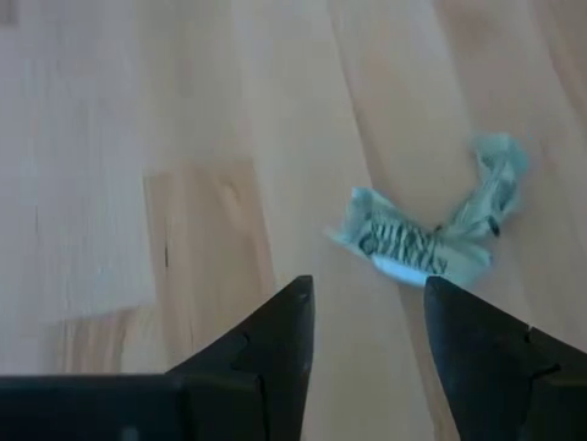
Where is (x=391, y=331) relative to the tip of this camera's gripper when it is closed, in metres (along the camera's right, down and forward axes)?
(0.014, 0.020, 0.032)

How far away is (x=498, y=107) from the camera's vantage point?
15.7 cm

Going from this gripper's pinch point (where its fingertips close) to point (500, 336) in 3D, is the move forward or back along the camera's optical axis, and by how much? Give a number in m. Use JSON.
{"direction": "back", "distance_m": 0.040}

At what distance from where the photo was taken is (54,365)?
14.6 cm

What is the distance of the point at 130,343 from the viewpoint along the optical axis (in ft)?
0.479

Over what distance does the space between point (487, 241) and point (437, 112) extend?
2.29 inches

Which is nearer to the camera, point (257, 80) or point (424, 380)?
point (424, 380)

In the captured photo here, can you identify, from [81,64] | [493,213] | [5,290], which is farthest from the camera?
[81,64]

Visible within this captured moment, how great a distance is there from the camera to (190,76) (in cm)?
17.0

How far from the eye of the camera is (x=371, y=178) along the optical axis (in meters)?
0.154

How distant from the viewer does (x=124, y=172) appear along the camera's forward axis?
6.36 inches

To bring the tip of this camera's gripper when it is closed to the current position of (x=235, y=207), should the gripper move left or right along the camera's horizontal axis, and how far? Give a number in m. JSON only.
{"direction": "left", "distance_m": 0.043}

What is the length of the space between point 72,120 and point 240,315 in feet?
0.341

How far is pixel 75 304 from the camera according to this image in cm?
15.1

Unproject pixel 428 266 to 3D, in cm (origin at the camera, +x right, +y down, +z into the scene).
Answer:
(4.7, 1.6, 13.2)

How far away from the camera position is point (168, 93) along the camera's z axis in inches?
6.64

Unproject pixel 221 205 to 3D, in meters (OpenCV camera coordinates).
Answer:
(-0.027, -0.006, 0.156)

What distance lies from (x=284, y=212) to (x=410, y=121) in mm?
64

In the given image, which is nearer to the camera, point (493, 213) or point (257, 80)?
point (493, 213)

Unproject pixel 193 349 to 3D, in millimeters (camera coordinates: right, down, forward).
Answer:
(-35, 46, 144)

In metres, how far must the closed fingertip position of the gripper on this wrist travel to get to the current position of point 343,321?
0.038

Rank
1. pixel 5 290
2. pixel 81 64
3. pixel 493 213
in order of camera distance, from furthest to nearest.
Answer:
pixel 81 64 > pixel 5 290 > pixel 493 213

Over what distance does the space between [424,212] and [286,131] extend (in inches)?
2.51

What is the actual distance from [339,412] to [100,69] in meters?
0.165

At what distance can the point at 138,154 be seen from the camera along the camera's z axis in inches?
6.42

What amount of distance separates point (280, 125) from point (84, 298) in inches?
3.83
